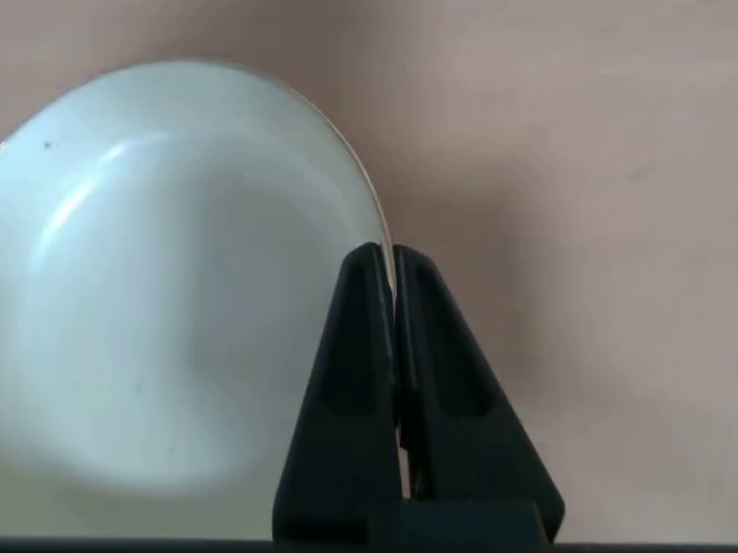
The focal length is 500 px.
> Depth estimate for the spot at pixel (549, 131), please. Report lengths in centimeters.
Maybe 15 cm.
> Depth estimate for the spot at pixel (117, 175), please. Report lengths in centimeters.
The depth is 16 cm.
> what's the real distance the spot at pixel (664, 343) to the spot at pixel (117, 175)
Report lengths in centimeters.
Straight line: 17 cm.
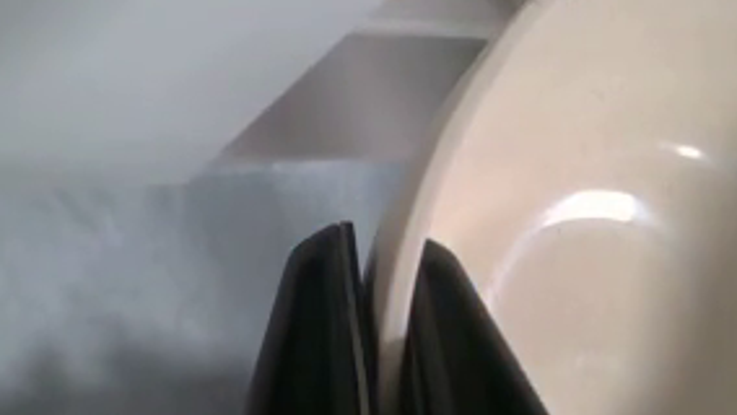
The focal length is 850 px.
> Depth estimate for the spot at pixel (631, 141), please. Report lengths in centimeters.
Maybe 17 cm.
> Depth estimate for the spot at pixel (188, 71), please. Report lengths in centimeters.
The depth is 45 cm.
> what's the real distance the spot at pixel (598, 307) to the spot at pixel (712, 242)
Report lengths in centimeters.
Straight line: 3 cm.
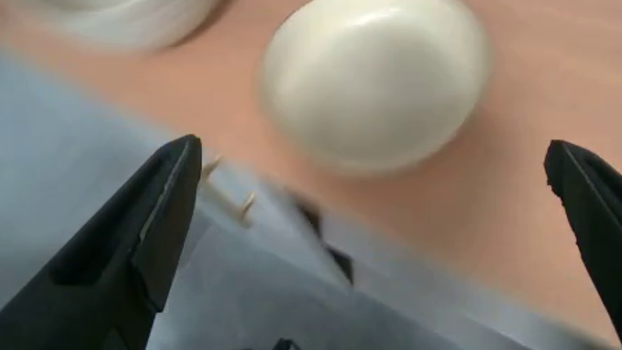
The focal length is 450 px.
> Depth estimate for the spot at pixel (237, 323), please. Report lengths in centimeters.
Maybe 105 cm.
> Depth estimate for the spot at pixel (282, 298), please. Report lengths in centimeters.
The depth is 103 cm.
> what's the real distance the spot at pixel (472, 20) to the spot at pixel (541, 13)
Report lengths in centimeters.
Straight line: 5 cm.
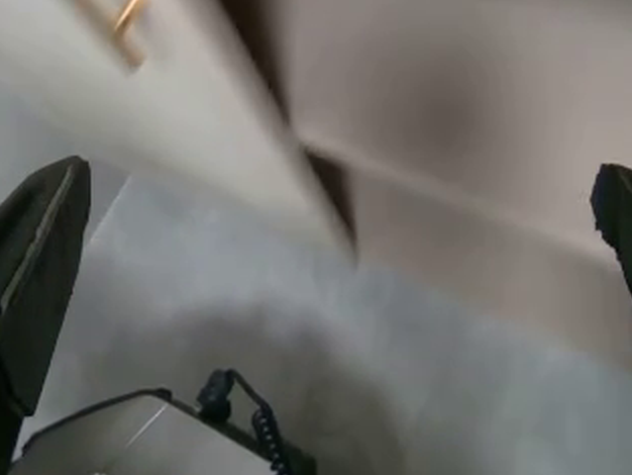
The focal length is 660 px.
> Depth estimate for the spot at pixel (160, 221), please. Report lengths in centimeters.
Maybe 97 cm.
> Depth estimate for the spot at pixel (257, 376), please. Report lengths in centimeters.
The depth is 87 cm.
> what's the real distance the spot at pixel (257, 376) to the spot at pixel (160, 221)
Report lengths in centimeters.
Straight line: 28 cm.
